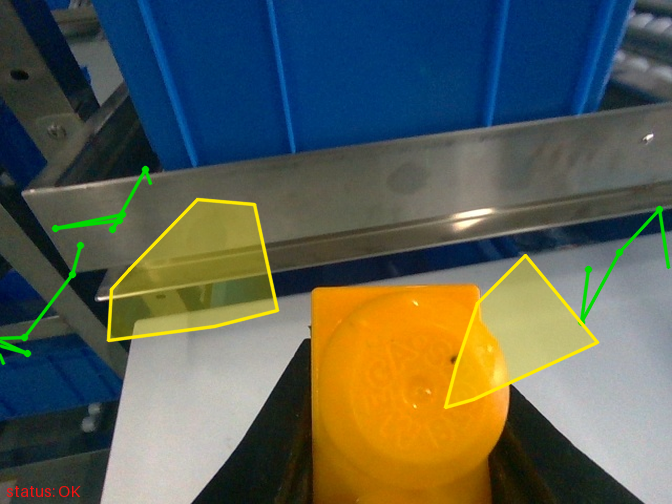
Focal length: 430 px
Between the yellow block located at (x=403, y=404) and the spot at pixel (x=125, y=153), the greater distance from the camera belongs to the spot at pixel (x=125, y=153).
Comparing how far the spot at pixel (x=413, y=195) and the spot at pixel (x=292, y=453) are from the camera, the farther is the spot at pixel (x=413, y=195).
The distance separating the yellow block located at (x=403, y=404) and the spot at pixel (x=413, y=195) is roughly 259 mm.
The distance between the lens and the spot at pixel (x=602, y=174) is 329 mm.
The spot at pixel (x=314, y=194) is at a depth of 298 mm.
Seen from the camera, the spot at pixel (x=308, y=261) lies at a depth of 343 mm.
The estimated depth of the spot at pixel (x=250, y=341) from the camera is 392 mm.
